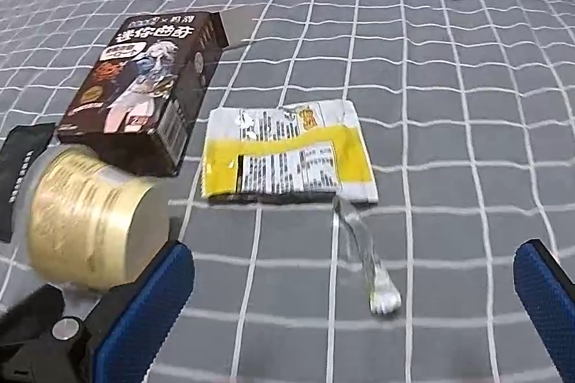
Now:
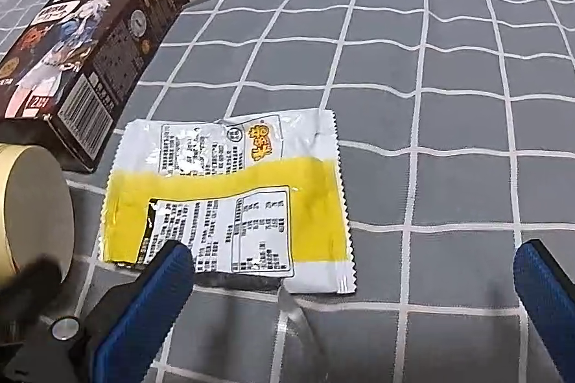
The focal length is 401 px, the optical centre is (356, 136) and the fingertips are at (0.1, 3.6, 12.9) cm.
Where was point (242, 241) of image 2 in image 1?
[308, 171]
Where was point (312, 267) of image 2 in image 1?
[352, 185]
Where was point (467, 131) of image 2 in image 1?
[438, 112]
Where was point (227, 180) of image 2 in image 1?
[290, 141]
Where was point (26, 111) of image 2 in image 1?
[128, 127]
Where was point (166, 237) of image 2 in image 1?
[252, 177]
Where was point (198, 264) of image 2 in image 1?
[280, 187]
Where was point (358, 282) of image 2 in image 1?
[379, 196]
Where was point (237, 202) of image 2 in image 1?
[300, 152]
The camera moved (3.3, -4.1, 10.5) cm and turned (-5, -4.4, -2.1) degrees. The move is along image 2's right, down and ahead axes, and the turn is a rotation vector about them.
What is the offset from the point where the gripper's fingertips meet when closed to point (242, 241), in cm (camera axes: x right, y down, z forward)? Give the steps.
Same point in image 1: (308, 171)
Lens distortion: small
With the camera's turn undone = (308, 171) rotated by (5, 4.4, 2.1) degrees = (339, 135)
Disparity in y = 135 - 241 = -106 px
Pixels from centre = 135 - 136 = -1 px
Depth = (focal length · move down - pixels from centre · move ahead) / disparity = (401 · (-4.1) - (-1) · 10.5) / (-106) = (-1644.1 - (-10.5)) / (-106) = -1633.6 / (-106) = 15.4 cm
Right of the camera ≈ -4.6 cm
Down from the camera ≈ 4.2 cm
From the fingertips = (right, down, depth) - fingertips = (-4.6, 4.2, 15.4) - (0.1, 3.6, 12.9) = (-4.7, 0.6, 2.5) cm
Would the fingertips close on that exact spot? no
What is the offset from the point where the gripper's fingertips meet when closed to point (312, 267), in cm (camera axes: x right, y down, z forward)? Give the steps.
Same point in image 1: (352, 185)
Lens distortion: small
With the camera's turn undone = (352, 185) rotated by (5, 4.4, 2.1) degrees = (382, 150)
Disparity in y = 150 - 267 = -117 px
Pixels from centre = 150 - 136 = 14 px
Depth = (focal length · move down - pixels from centre · move ahead) / disparity = (401 · (-4.1) - 14 · 10.5) / (-117) = (-1644.1 - 147) / (-117) = -1791.1 / (-117) = 15.3 cm
Right of the camera ≈ -1.7 cm
Down from the camera ≈ 5.2 cm
From the fingertips = (right, down, depth) - fingertips = (-1.7, 5.2, 15.3) - (0.1, 3.6, 12.9) = (-1.8, 1.6, 2.4) cm
Would the fingertips close on that exact spot? no
